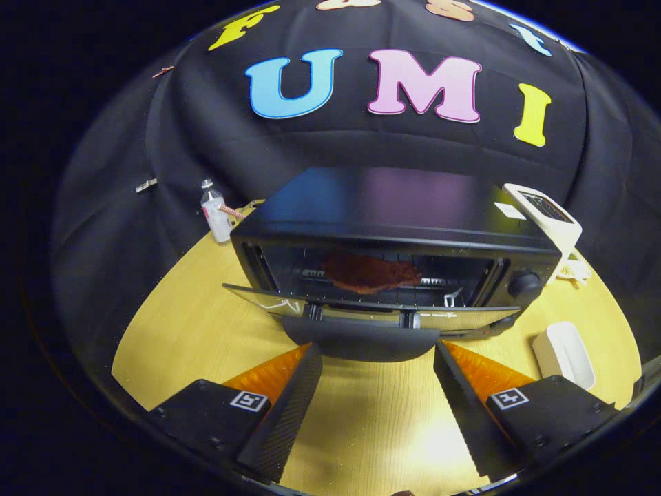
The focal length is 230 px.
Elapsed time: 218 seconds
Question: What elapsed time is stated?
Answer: The stated elapsed time is 218 seconds.

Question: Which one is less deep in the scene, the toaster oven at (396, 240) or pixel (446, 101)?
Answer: toaster oven at (396, 240)

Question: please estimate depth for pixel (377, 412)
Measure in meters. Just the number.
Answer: 0.183

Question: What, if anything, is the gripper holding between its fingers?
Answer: The gripper is not holding anything between its fingers.

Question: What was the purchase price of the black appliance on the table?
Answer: The purchase price of the appliance cannot be determined from the photo.

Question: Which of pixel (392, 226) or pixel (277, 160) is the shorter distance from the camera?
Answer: pixel (392, 226)

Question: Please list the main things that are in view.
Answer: Toaster oven, table, bottle, white container, colourful letters, dark curtain, gripper fingers.

